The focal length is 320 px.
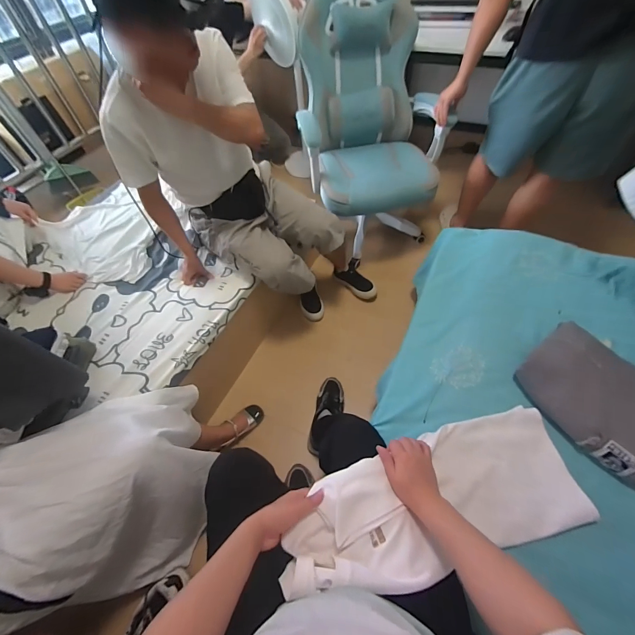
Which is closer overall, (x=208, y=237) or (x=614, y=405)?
(x=614, y=405)

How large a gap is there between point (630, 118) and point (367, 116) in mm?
1102

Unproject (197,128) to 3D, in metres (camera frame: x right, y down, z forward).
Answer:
(-0.349, -0.552, 0.932)

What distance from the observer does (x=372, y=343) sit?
141.1cm

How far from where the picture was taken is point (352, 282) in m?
1.70

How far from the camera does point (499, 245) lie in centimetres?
125.5

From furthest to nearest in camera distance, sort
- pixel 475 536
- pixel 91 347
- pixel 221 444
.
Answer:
pixel 221 444 > pixel 91 347 > pixel 475 536

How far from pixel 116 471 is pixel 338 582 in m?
0.55

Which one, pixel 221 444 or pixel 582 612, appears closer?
pixel 582 612

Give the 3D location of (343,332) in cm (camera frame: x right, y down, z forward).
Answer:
(12.1, 6.8, 148.6)

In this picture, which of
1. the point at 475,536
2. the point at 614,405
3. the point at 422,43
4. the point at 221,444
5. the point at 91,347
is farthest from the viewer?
the point at 422,43

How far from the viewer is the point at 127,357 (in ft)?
3.46

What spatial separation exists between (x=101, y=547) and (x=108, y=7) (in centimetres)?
120.6

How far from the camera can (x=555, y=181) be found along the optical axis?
140.1cm

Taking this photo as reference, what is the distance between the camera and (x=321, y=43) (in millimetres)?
1498

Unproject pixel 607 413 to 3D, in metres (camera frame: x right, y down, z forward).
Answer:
(0.688, 0.227, 0.758)

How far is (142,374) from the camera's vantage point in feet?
3.31

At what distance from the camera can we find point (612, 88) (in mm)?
1009

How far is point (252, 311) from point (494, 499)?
1.07m

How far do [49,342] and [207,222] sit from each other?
63.7 centimetres

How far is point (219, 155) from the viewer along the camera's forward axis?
1009 millimetres

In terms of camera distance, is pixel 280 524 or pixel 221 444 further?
pixel 221 444

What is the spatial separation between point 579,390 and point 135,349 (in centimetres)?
128.2
